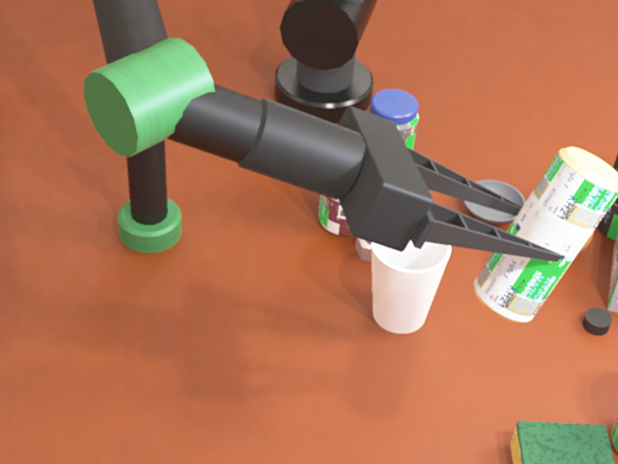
[INFO] range offset the cup near 406,288 behind the can near 549,227: 37.8 cm
[INFO] camera range gap the surface at 57,38 over the surface at 333,382: 45.5 cm
[INFO] the cap near 597,321 depth (from camera): 123.0 cm
[INFO] sensor-to-surface at 87,305 distance: 122.1 cm
[INFO] line length the surface at 136,92 to the can near 549,227: 31.9 cm
